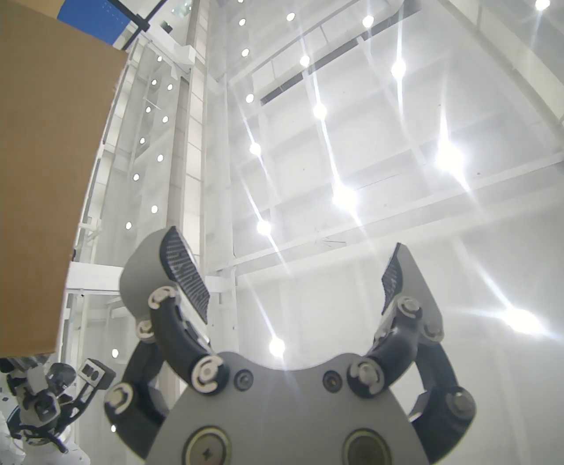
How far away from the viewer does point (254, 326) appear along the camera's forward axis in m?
7.068

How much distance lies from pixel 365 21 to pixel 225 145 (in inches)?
254.90

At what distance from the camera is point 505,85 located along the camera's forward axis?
14.986ft

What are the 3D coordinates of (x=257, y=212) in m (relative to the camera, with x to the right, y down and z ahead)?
(-1.052, -0.735, 7.635)

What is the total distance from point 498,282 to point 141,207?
39.445ft

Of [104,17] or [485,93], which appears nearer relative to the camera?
[104,17]

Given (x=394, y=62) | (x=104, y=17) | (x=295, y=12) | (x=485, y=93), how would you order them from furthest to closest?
1. (x=295, y=12)
2. (x=394, y=62)
3. (x=485, y=93)
4. (x=104, y=17)

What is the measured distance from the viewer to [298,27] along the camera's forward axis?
7563mm

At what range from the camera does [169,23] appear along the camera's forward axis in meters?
8.793

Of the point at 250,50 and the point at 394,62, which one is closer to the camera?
the point at 394,62

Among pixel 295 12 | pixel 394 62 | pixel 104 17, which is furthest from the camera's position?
pixel 295 12

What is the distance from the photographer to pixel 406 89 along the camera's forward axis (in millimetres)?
5851

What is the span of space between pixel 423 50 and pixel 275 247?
291.19 inches

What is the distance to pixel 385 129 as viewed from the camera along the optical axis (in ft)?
19.910

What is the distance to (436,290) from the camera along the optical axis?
5097 mm

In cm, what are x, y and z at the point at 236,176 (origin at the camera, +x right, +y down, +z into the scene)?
(-200.6, -223.2, 828.1)

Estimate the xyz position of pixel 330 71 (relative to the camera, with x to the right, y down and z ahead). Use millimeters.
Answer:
(1475, -5601, 7097)

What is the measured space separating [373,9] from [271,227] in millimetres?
8107

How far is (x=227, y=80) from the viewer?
8.986 meters

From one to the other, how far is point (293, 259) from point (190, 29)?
11281 mm

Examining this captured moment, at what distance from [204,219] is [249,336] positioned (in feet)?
15.300

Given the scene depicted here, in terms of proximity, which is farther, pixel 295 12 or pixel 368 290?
pixel 295 12

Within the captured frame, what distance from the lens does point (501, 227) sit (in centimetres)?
465.2
